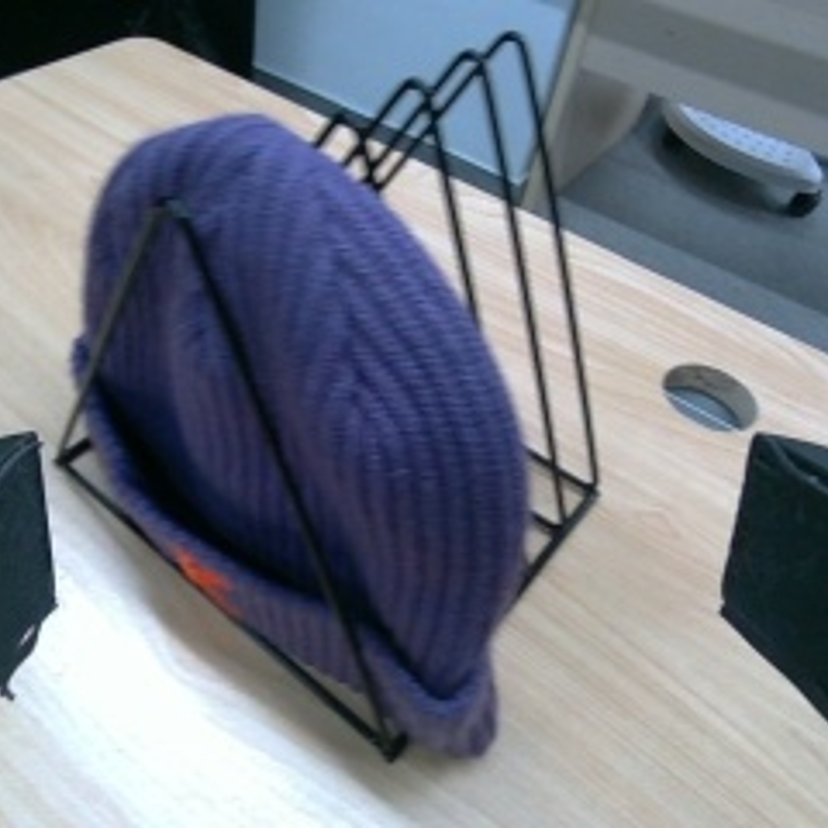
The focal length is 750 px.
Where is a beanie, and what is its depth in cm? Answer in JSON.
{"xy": [319, 363], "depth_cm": 18.0}
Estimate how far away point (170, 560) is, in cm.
30.7
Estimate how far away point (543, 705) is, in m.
0.279
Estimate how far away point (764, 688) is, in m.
0.289
